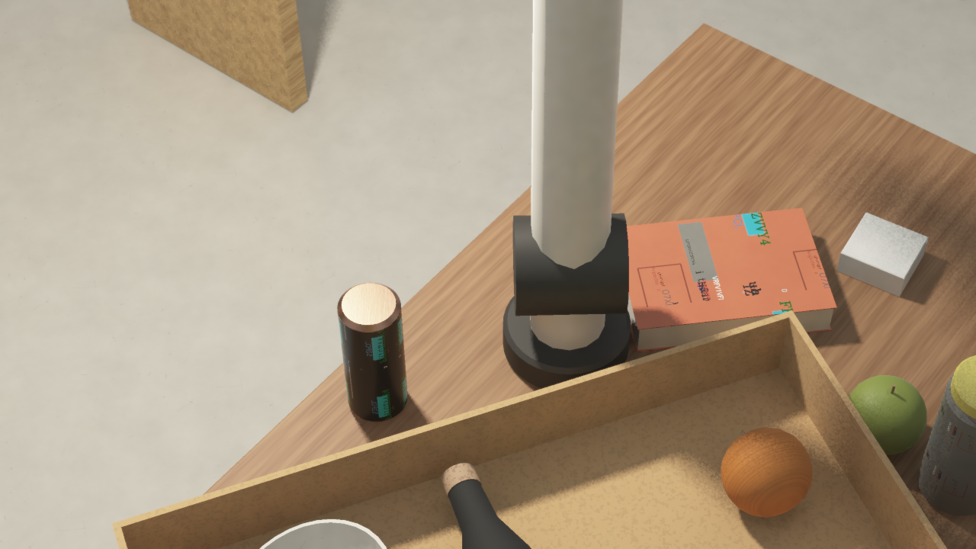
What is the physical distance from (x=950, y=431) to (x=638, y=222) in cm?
40.7

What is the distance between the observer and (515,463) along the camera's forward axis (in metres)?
1.448

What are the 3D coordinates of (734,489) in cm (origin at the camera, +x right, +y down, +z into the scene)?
(20.1, 17.5, 137.5)

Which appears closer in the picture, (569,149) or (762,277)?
(569,149)

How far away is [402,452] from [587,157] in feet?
0.948

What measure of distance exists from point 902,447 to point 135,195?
1461mm

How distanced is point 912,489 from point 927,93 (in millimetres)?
1385

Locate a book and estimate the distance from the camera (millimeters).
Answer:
[723,277], 1544 millimeters

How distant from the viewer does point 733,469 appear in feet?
4.507

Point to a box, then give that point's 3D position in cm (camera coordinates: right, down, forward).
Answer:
[882,254], at (36.8, -1.9, 156.9)

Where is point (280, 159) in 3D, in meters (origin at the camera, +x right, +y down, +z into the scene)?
(-0.321, -0.177, 2.602)

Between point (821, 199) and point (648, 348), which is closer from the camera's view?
point (648, 348)

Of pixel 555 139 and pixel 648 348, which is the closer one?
pixel 555 139

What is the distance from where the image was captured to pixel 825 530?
55.18 inches

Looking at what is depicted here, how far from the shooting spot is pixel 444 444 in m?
1.407

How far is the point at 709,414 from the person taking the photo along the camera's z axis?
148.0 centimetres

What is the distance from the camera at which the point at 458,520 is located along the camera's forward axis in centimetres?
137.2

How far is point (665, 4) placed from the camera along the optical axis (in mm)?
2834

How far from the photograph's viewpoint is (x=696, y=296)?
5.016ft
